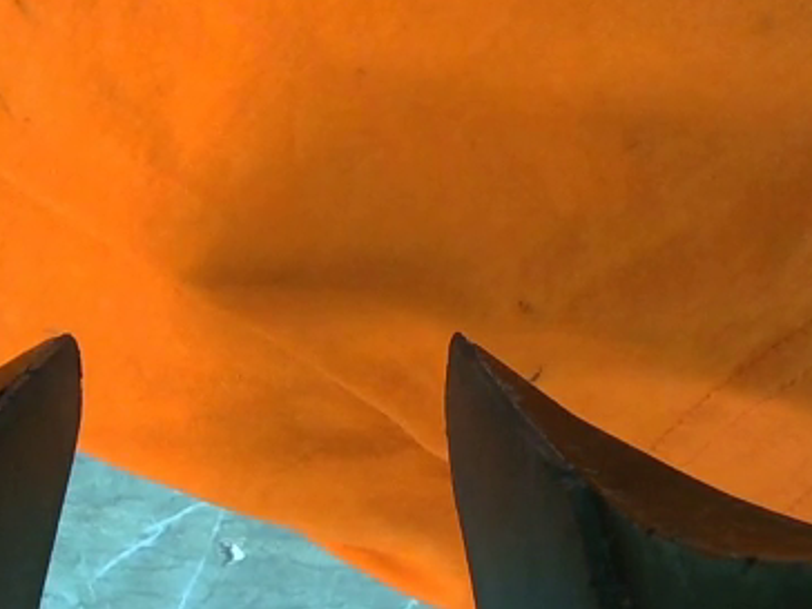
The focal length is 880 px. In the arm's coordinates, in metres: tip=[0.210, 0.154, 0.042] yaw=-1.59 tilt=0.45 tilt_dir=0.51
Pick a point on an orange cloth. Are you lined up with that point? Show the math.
Orange cloth: at (259, 56)
Where the gripper would land: (296, 282)
Error right in the picture ≈ -0.007 m
Error up in the picture ≈ 0.044 m
Picture right, in the arm's axes = (cos(yaw), sin(yaw)) = (cos(-1.59), sin(-1.59)) = (-0.019, -1.000)
Picture up, in the arm's axes = (-sin(yaw), cos(yaw)) = (1.000, -0.019)
Move = error right · picture right + error up · picture up = -0.007 · (-0.019, -1.000) + 0.044 · (1.000, -0.019) = (0.044, 0.006) m
New position = tip + move = (0.210, 0.154) + (0.044, 0.006) = (0.254, 0.160) m
Length of the move = √(0.044² + 0.006²) = 0.044 m
Lined up (within 0.02 m)? 0.044 ≥ 0.02, so no
